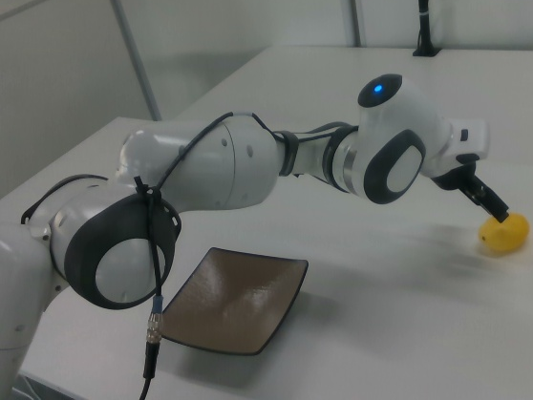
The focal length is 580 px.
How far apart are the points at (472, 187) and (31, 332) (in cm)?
65.8
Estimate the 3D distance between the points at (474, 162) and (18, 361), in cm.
68.4
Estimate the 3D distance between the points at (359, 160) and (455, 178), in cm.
19.1
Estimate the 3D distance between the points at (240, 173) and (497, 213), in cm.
47.5
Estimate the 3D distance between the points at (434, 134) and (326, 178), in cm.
17.4
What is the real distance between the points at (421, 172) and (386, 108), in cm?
15.9
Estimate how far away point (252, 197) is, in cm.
68.1
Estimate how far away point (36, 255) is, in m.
0.579
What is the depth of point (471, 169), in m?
0.915
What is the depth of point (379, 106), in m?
0.790
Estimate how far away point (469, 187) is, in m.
0.926
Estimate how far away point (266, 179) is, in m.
0.680
